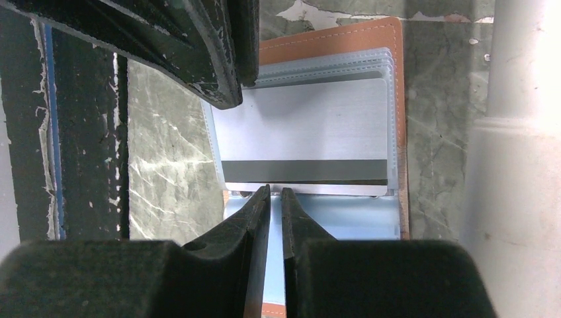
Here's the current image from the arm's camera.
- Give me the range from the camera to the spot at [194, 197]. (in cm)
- About 18.7 cm.
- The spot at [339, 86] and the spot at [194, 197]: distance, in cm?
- 11.7 cm
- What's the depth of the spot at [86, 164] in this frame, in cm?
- Estimated at 21.5 cm.
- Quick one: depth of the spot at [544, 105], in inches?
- Estimated at 2.8 in.
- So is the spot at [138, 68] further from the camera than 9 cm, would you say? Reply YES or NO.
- YES
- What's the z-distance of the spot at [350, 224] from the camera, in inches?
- Maybe 5.7 in.
